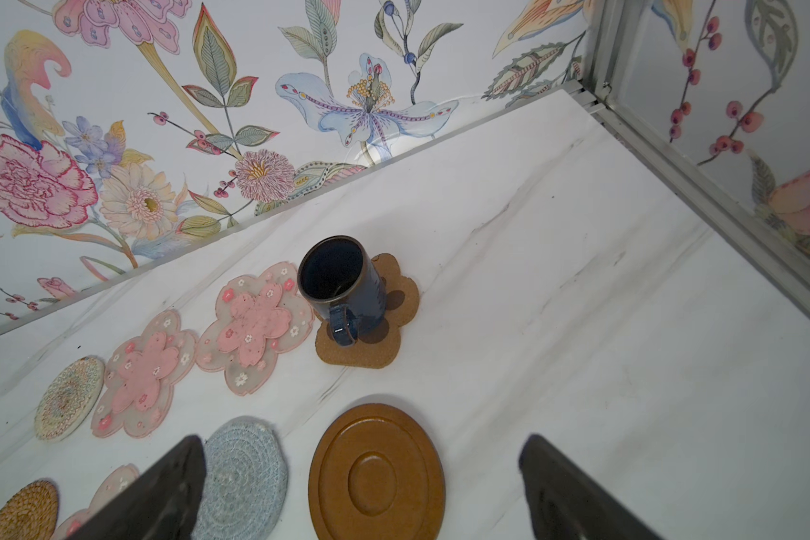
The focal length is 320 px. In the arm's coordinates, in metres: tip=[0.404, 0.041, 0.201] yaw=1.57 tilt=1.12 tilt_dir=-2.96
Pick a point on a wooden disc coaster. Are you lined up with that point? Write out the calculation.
Wooden disc coaster: at (376, 486)
Where the gripper would land if it went straight down: (442, 489)
Gap right in the image ≈ -0.051 m
Gap up in the image ≈ 0.003 m
Image right, in the arm's axes = (cos(yaw), sin(yaw)) = (cos(1.57), sin(1.57)) = (0.001, 1.000)
Image up, in the arm's axes = (-sin(yaw), cos(yaw)) = (-1.000, 0.001)
Move = gap right · image right + gap up · image up = -0.051 · (0.001, 1.000) + 0.003 · (-1.000, 0.001) = (-0.003, -0.051) m
Target = tip + move = (0.404, 0.041) + (-0.003, -0.051) = (0.401, -0.010) m
Length of the move = √((-0.003)² + (-0.051)²) = 0.051 m
Lined up (within 0.02 m)? 0.051 ≥ 0.02, so no
